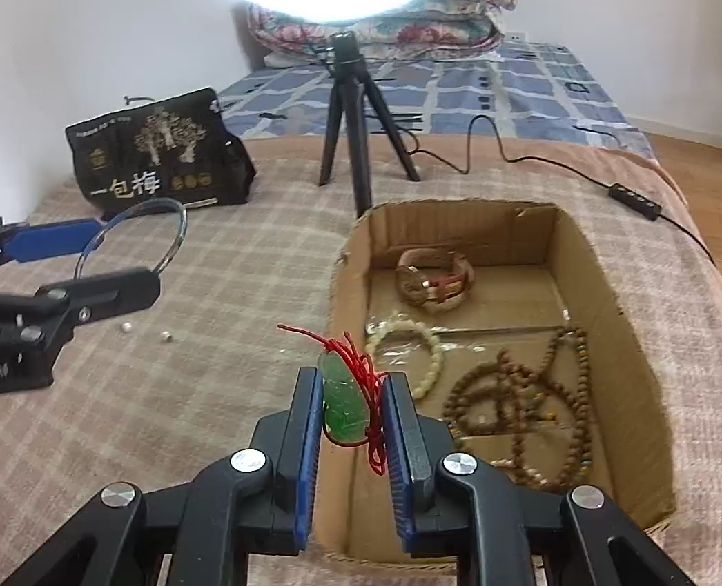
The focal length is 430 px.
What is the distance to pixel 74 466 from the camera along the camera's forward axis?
24.3 cm

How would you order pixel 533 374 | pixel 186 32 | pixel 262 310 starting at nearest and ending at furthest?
pixel 533 374 < pixel 262 310 < pixel 186 32

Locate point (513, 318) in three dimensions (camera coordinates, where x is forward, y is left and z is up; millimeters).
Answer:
(305, -115, -20)

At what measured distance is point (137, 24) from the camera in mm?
696

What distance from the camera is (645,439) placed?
180mm

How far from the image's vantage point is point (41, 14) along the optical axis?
1.525 ft

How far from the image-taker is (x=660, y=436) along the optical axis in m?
0.17

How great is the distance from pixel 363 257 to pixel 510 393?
5.90 inches

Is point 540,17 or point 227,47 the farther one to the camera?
point 540,17

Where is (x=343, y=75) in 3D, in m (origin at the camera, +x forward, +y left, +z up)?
(0.369, 0.016, 0.207)

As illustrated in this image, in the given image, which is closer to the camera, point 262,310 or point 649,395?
point 649,395

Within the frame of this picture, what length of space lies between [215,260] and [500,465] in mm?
320

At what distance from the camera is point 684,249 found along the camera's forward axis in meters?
0.34

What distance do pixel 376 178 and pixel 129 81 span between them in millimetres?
642

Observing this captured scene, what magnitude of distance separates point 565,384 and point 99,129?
557 mm

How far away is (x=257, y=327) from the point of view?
33.4 cm

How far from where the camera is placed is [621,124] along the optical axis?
0.64 m

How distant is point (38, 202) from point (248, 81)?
2.335ft

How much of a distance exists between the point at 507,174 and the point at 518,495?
1.523ft

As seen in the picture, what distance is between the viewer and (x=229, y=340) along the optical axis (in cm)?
32.5

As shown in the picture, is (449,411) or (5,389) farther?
(449,411)

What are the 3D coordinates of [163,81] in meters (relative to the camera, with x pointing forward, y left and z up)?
(0.828, 0.461, 0.493)

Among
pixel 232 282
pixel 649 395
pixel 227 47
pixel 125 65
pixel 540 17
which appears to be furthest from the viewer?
pixel 540 17
